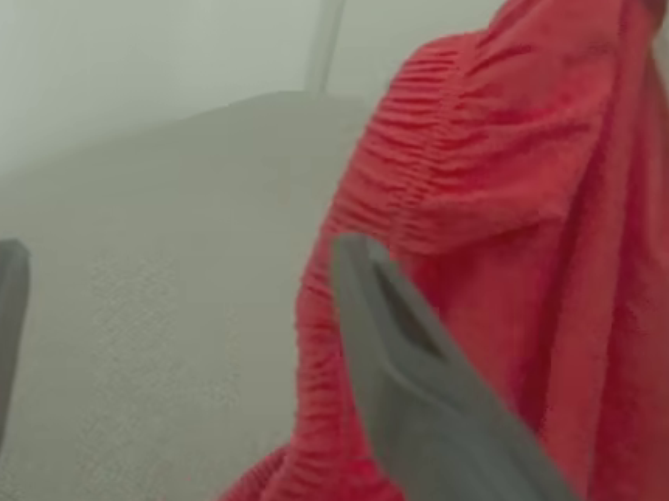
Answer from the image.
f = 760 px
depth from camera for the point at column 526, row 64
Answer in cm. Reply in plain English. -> The point at column 526, row 64 is at a depth of 15.1cm.
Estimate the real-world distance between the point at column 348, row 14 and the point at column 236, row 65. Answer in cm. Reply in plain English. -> As the crow flies, the point at column 348, row 14 to the point at column 236, row 65 is 34.6cm.
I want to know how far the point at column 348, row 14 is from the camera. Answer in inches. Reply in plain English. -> The estimated depth of the point at column 348, row 14 from the camera is 63.0in.
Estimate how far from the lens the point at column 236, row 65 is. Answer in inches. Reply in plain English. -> The point at column 236, row 65 has a depth from the camera of 54.0in.
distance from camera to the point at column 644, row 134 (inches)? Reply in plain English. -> The distance from the camera to the point at column 644, row 134 is 6.3in.
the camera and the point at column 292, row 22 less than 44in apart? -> Nope
